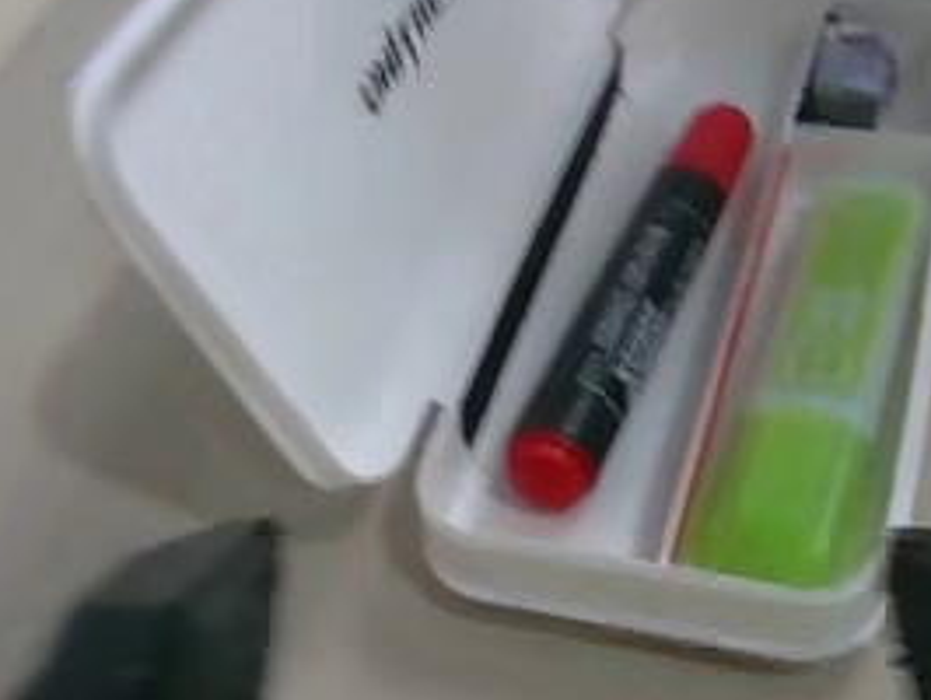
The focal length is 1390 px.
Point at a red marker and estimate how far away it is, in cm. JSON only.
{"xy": [621, 306], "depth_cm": 27.1}
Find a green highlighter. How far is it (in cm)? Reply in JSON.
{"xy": [817, 379], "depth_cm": 25.5}
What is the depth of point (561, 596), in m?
0.245
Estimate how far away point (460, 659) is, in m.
0.252
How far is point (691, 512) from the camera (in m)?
0.250
